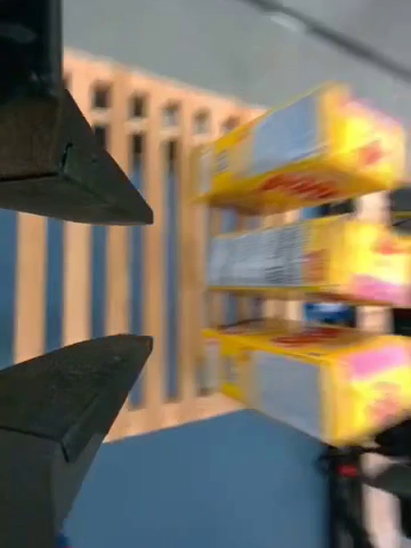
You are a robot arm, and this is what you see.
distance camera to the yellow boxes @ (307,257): 0.195 m.
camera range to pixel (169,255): 0.268 m.
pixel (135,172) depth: 0.255 m.
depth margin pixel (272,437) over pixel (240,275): 0.305 m.
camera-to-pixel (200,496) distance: 0.479 m.
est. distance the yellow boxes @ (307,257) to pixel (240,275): 0.055 m.
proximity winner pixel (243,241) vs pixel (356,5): Pixel (243,241).
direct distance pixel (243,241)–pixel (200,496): 0.382 m.
